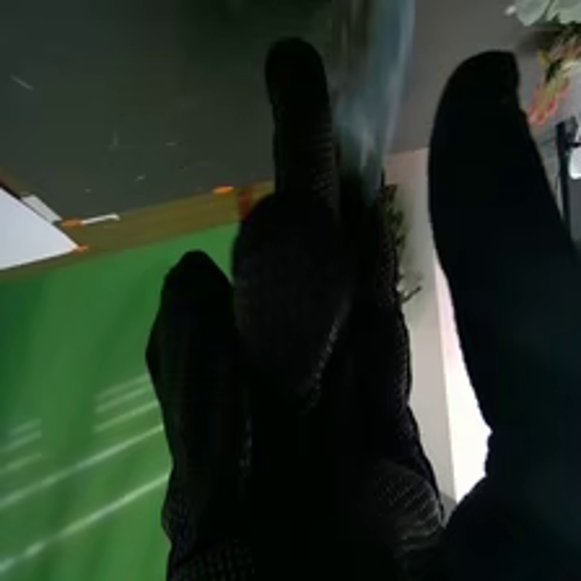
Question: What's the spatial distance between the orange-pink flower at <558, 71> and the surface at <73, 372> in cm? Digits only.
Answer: 121.7

